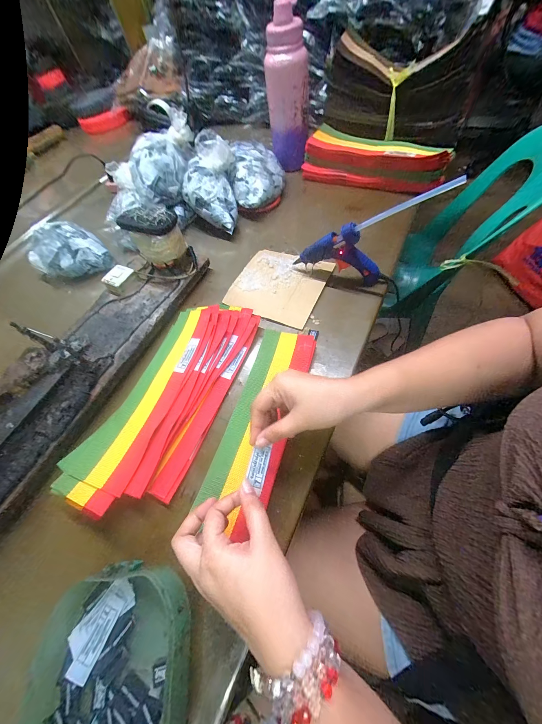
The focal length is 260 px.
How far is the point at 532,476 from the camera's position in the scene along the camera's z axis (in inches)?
6.73

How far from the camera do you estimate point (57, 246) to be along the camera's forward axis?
0.532 m

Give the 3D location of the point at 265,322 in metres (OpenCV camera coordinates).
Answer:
(-0.010, -0.066, 0.433)

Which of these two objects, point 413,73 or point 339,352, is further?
point 413,73

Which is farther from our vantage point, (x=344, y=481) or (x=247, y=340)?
(x=344, y=481)

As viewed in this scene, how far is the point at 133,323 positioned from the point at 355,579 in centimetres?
52.4

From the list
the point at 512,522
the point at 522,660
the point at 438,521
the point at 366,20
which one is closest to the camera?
the point at 522,660

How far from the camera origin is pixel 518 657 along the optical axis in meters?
0.145

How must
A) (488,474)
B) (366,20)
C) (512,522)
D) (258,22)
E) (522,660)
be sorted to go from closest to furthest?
(522,660) < (512,522) < (488,474) < (366,20) < (258,22)

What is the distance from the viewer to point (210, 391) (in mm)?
372

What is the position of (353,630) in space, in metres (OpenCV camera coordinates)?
(0.107, 0.350, 0.334)

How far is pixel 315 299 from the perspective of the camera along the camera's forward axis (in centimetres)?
43.9

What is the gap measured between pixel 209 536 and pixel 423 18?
851 mm

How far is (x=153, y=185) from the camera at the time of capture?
534 millimetres

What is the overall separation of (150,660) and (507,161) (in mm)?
1099

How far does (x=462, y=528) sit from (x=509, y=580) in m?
0.091

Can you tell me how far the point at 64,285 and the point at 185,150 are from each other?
421 mm

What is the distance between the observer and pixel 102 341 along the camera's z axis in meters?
0.426

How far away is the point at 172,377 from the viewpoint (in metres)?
0.374

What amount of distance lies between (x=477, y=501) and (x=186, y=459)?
31.8cm

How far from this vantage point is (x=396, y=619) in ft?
1.019

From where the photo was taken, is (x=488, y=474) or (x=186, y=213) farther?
(x=186, y=213)

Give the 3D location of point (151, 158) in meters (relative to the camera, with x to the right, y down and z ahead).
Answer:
(-0.246, -0.417, 0.526)
